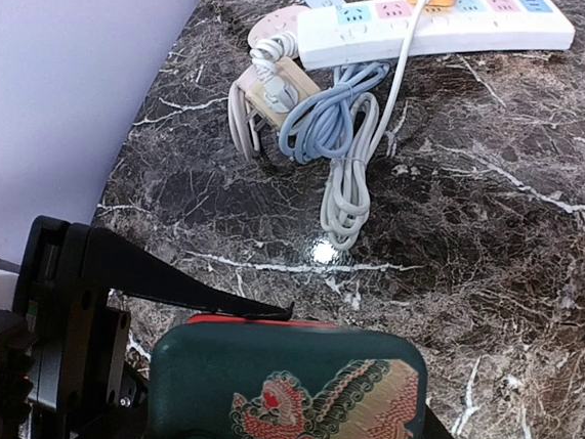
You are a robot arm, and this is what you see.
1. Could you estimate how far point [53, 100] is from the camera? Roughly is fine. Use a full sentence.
From where the picture was taken, point [53, 100] is about 19 inches away.
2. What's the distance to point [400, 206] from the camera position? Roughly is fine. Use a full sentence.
The distance from the camera to point [400, 206] is 13 inches.
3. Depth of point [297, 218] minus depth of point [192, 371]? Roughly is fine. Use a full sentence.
The front-to-back separation from point [192, 371] back to point [297, 218] is 12 inches.
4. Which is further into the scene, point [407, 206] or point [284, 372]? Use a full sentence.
Looking at point [407, 206] and point [284, 372], the one further back is point [407, 206].
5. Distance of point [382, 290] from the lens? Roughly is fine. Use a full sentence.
The camera is separated from point [382, 290] by 12 inches.
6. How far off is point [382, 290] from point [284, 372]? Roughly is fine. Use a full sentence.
distance from point [284, 372] to point [382, 290] is roughly 10 inches
